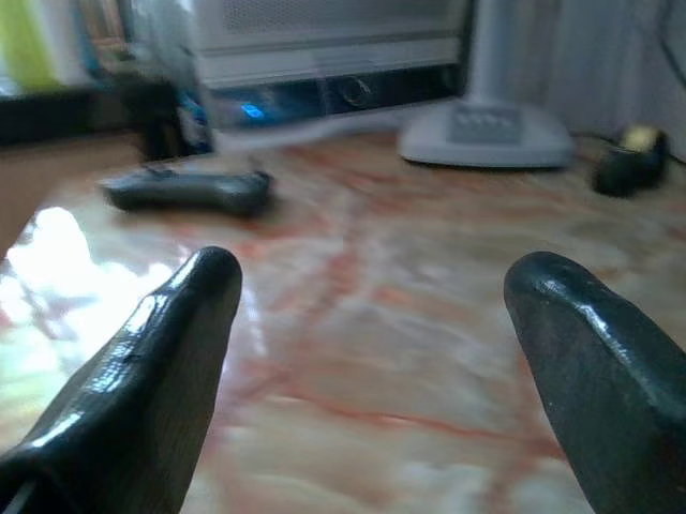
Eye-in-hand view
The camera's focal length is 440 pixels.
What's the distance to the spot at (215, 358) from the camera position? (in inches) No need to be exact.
4
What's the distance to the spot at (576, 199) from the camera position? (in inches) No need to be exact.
20
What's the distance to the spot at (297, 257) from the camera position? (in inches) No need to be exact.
16
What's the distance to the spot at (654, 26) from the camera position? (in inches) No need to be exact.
26
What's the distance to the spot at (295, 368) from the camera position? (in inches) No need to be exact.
11
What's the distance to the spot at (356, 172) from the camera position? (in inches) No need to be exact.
25
